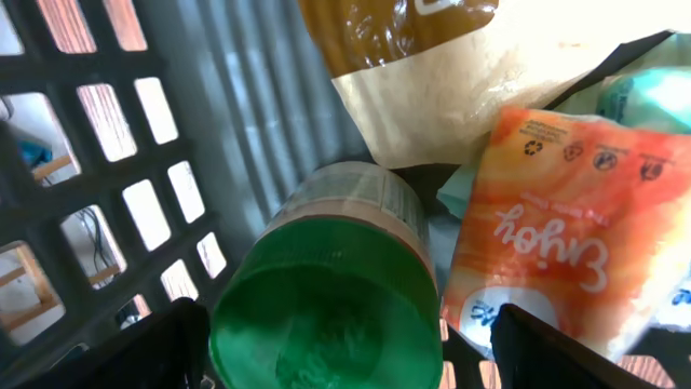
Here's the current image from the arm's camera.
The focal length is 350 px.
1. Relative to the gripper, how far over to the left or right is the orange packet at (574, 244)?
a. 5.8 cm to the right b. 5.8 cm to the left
a
